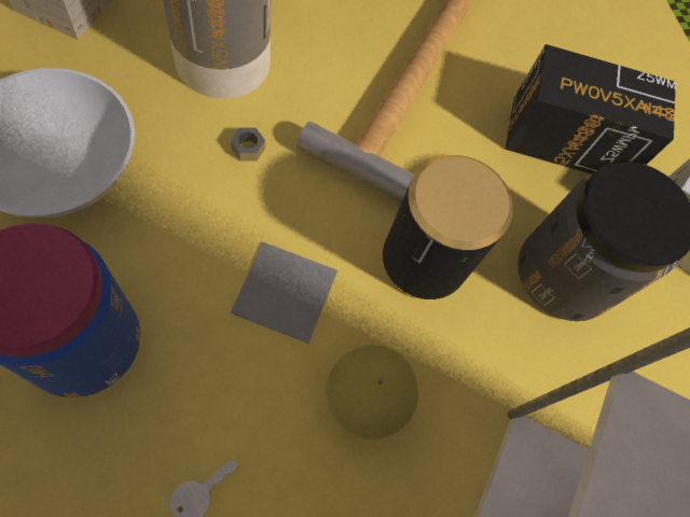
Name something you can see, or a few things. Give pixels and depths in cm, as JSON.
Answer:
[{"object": "key", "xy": [197, 493], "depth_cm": 42.5}, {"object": "bowl", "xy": [59, 141], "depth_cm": 51.9}, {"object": "jar", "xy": [61, 312], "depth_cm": 34.4}]

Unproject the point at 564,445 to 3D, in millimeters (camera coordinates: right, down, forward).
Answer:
(165, 141, 462)

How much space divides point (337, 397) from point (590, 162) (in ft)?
1.070

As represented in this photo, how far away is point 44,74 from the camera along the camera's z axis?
0.499 metres

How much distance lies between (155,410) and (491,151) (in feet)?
1.209

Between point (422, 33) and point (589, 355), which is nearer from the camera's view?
point (589, 355)

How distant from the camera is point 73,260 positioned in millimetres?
357

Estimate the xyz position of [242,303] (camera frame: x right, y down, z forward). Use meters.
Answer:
(-0.081, 0.035, 0.484)

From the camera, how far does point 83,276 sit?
0.353m

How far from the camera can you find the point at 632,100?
51.9 cm

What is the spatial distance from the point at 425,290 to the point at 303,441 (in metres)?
0.147

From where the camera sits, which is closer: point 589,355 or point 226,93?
point 589,355

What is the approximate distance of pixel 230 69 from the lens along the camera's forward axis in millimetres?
527

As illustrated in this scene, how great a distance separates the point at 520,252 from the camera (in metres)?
0.524

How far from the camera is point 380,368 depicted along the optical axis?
1.370ft

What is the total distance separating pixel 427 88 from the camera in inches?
23.38

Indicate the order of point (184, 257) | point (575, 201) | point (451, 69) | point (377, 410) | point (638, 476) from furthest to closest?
point (451, 69)
point (184, 257)
point (575, 201)
point (377, 410)
point (638, 476)

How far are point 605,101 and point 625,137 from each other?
3.5 centimetres
